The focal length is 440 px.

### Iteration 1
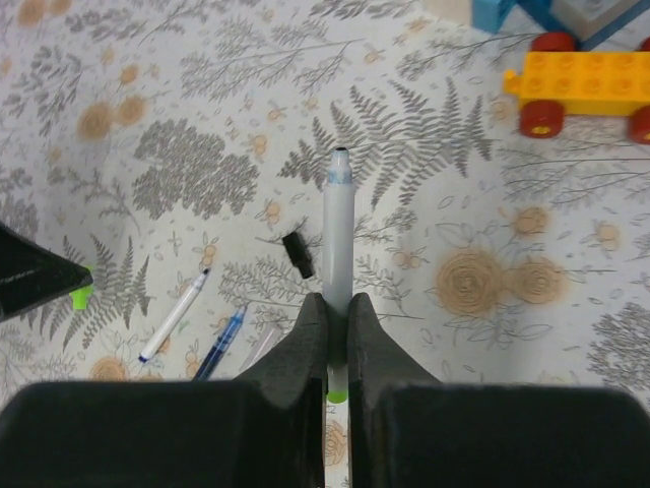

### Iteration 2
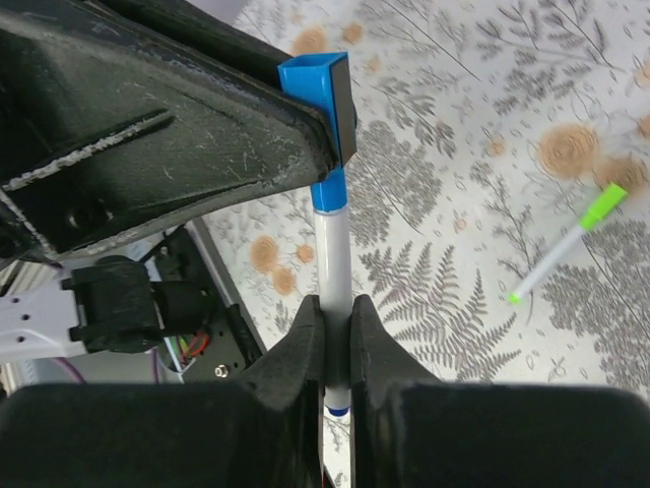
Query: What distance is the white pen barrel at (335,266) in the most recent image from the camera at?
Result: It's roughly 120 millimeters from the lens.
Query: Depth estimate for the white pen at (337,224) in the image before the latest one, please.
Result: The depth is 128 millimeters.
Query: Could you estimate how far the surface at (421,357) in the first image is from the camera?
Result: Maybe 282 millimeters.
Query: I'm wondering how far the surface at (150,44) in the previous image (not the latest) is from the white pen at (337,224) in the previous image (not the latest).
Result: Roughly 381 millimeters in a straight line.
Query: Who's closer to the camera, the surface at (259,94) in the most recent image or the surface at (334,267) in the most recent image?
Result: Should be the surface at (259,94) in the most recent image.
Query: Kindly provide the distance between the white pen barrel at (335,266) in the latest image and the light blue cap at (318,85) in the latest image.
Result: I get 50 millimeters.
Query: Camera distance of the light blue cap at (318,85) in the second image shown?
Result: I'd say 89 millimeters.
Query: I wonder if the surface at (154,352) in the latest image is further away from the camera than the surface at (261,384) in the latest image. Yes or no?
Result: Yes
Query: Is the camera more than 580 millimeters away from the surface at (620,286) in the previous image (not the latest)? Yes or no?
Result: No
